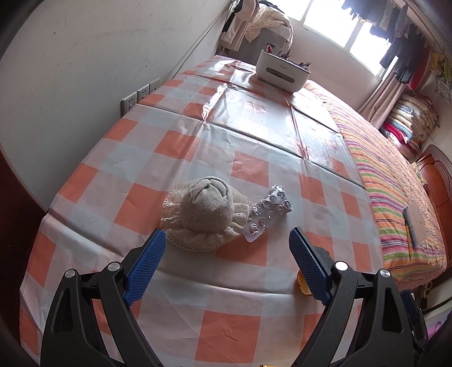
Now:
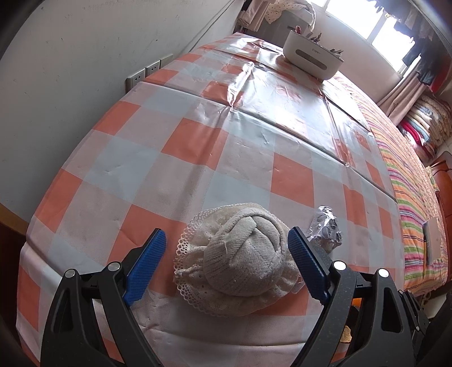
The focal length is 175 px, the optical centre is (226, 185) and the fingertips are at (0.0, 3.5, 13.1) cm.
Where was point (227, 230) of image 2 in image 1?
[192, 186]
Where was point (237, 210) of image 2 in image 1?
[200, 177]
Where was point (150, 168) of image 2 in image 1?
[146, 161]
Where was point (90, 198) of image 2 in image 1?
[103, 180]
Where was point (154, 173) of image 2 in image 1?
[149, 164]
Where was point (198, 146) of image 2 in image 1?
[179, 147]
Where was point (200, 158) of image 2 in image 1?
[180, 155]
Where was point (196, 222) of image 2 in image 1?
[176, 190]
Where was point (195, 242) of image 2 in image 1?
[175, 201]
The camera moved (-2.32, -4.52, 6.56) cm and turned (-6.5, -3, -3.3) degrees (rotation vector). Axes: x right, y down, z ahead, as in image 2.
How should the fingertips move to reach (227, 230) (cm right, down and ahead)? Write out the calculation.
Match in image 1: (192, 186)
Lens distortion: small
With the camera's turn undone = (192, 186) rotated by (6.5, 3, 3.3) degrees = (202, 164)
Shift in y = 164 - 230 = -66 px
Pixels from centre = 164 - 185 = -21 px
Depth = (focal length * move down - pixels from centre * move ahead) / shift = (175 * (-4.52) - (-21) * 6.56) / (-66) = (-791 - (-137.76)) / (-66) = -653.24 / (-66) = 9.9 cm
Right of the camera = (x - centre x) * depth / focal length = (227 - 226) * 9.9 / 175 = 0.1 cm
Down from the camera = (y - centre y) * depth / focal length = (230 - 185) * 9.9 / 175 = 2.5 cm
Offset = (right, down, depth) - fingertips = (0.1, 2.5, 9.9) - (0.0, 3.5, 13.1) = (0.1, -1.0, -3.2) cm
Between the fingers? maybe
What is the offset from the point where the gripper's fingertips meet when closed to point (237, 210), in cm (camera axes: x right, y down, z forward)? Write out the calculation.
Match in image 1: (200, 177)
Lens distortion: small
With the camera's turn undone = (200, 177) rotated by (6.5, 3, 3.3) degrees = (210, 156)
Shift in y = 156 - 210 = -54 px
Pixels from centre = 156 - 185 = -29 px
Depth = (focal length * move down - pixels from centre * move ahead) / shift = (175 * (-4.52) - (-29) * 6.56) / (-54) = (-791 - (-190.24)) / (-54) = -600.76 / (-54) = 11.1 cm
Right of the camera = (x - centre x) * depth / focal length = (237 - 226) * 11.1 / 175 = 0.7 cm
Down from the camera = (y - centre y) * depth / focal length = (210 - 185) * 11.1 / 175 = 1.6 cm
Offset = (right, down, depth) - fingertips = (0.7, 1.6, 11.1) - (0.0, 3.5, 13.1) = (0.7, -1.9, -2.0) cm
Between the fingers? no
